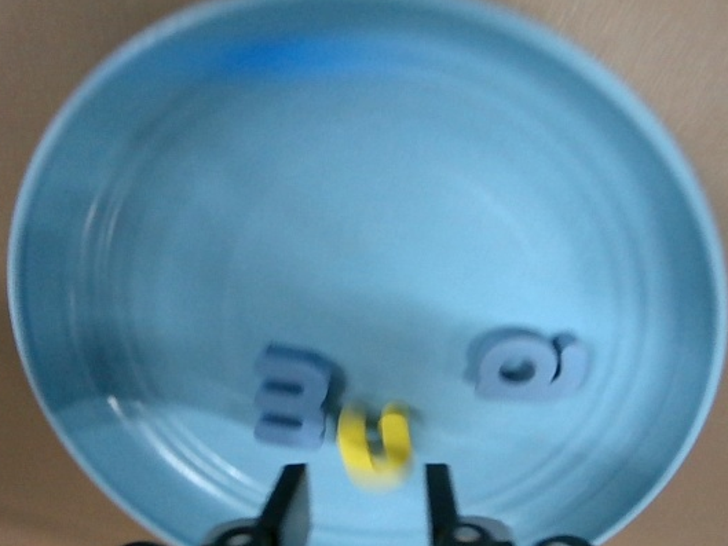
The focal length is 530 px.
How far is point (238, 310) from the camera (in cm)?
16.4
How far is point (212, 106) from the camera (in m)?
0.132
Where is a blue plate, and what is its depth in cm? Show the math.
Pixel: (368, 173)
Endpoints: (35, 390), (694, 178)
Span in the image = sqrt((694 - 35)**2 + (390 - 178)**2) = 692 px
Actual span ~ 18.9 cm
Depth = focal length * actual span / span in the image = 530 * 18.9 / 692 = 14.5 cm
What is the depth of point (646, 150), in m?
0.125
